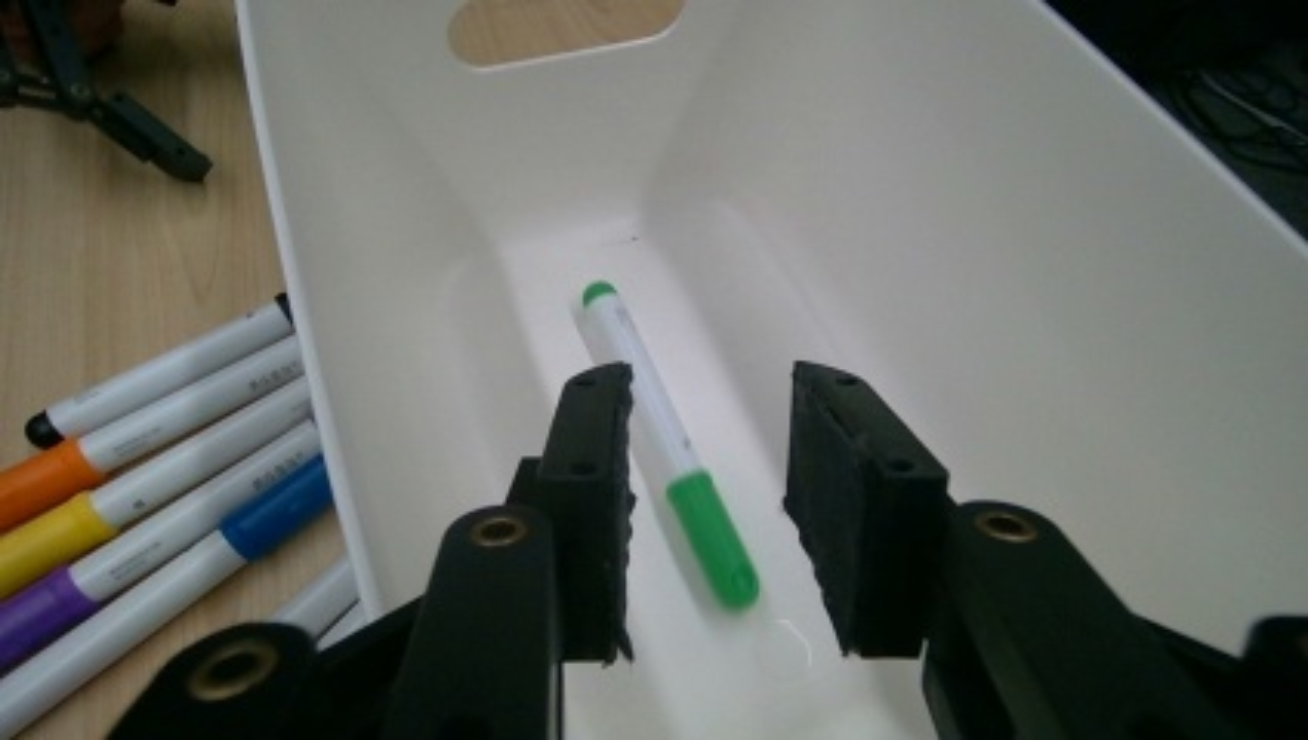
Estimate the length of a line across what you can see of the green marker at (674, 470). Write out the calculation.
Real size ≈ 13.6 cm
Opposite edges: (584, 291), (742, 606)
Size in pixels = √((742 - 584)² + (606 - 291)²) = 352 px
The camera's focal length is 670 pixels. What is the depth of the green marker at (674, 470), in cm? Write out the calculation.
Distance from the camera = focal length · real size / size in pixels = 670 · 13.6 / 352 = 25.9 cm
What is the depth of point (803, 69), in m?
0.239
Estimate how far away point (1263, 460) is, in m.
0.146
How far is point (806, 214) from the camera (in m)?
0.272
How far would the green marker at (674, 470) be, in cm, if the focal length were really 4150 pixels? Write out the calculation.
Distance from the camera = focal length · real size / size in pixels = 4150 · 13.6 / 352 = 160.3 cm
